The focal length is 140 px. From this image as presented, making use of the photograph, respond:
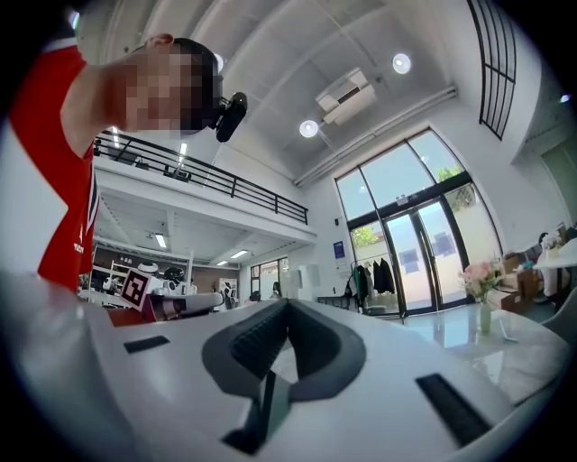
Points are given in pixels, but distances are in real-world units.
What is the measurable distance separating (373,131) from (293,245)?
14.414ft

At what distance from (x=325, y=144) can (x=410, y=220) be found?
3.855 metres

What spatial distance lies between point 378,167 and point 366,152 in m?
0.579

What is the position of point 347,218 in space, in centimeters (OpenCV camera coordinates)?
(172.6, -37.2, 387.7)

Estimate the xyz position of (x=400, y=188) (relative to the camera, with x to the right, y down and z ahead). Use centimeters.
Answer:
(289.3, -112.6, 288.0)

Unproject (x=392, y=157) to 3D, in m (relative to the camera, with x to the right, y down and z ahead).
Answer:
(3.018, -2.171, 3.138)

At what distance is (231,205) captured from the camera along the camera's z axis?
2546mm

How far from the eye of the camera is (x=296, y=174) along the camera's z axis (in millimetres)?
4974

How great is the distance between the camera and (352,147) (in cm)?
350.6

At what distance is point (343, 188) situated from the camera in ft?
13.760

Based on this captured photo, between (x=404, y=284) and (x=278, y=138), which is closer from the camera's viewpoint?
(x=404, y=284)

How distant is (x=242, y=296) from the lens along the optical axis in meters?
6.543

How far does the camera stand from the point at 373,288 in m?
2.613

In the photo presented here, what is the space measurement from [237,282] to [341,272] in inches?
221.74

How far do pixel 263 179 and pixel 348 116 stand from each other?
3.090 metres

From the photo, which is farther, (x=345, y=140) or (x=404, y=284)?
(x=345, y=140)

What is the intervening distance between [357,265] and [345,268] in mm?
304

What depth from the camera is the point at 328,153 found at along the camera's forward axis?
4403mm

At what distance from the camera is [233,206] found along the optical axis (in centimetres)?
257.3

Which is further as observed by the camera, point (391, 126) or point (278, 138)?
point (278, 138)

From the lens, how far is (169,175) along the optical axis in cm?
221.6
